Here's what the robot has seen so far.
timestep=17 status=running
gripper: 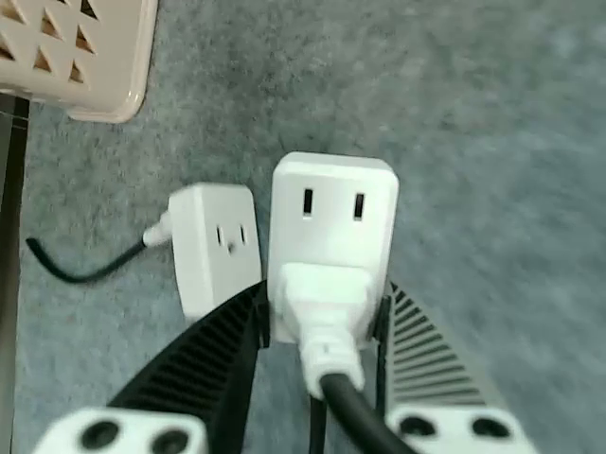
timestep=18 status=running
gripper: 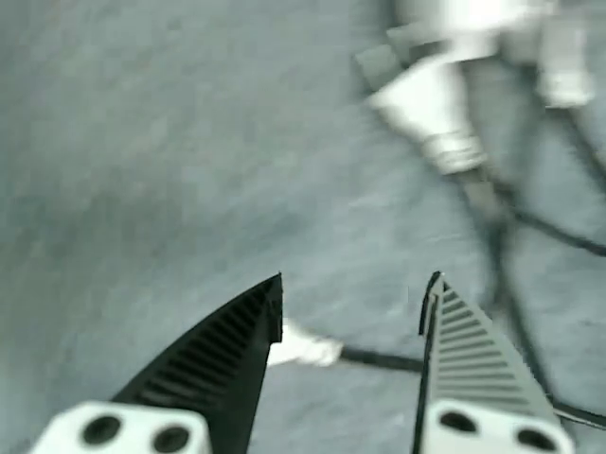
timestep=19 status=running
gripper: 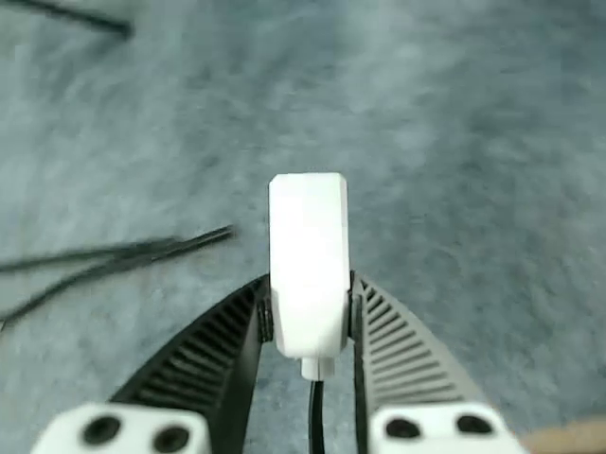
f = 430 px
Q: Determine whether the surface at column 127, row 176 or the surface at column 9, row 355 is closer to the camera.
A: The surface at column 127, row 176 is closest.
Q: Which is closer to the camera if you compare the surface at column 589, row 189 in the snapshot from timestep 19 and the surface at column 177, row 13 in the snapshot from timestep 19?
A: the surface at column 589, row 189 in the snapshot from timestep 19
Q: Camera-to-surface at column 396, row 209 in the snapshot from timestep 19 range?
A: Roughly 16.0 centimetres from the viewpoint.
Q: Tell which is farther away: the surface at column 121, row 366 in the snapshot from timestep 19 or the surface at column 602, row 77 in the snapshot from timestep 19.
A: The surface at column 121, row 366 in the snapshot from timestep 19, by depth.
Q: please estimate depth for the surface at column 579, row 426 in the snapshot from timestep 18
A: Roughly 17.5 centimetres from the viewpoint.
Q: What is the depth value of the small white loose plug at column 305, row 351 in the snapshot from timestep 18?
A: Close to 17.1 centimetres.
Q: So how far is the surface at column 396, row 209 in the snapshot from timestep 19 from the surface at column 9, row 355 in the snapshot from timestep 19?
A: Best guess: 20.0 centimetres.
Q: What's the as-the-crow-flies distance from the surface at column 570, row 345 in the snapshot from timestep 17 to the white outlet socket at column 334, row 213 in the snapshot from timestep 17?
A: Roughly 7.4 centimetres.
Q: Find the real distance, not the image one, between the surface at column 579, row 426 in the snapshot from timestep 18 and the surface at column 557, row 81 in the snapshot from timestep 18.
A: Approximately 13.7 centimetres.
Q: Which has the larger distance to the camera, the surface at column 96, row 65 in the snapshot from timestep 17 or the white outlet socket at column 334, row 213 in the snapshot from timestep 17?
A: The farther one is the surface at column 96, row 65 in the snapshot from timestep 17.
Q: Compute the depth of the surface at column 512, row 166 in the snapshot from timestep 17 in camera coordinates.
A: That's 12.5 centimetres.
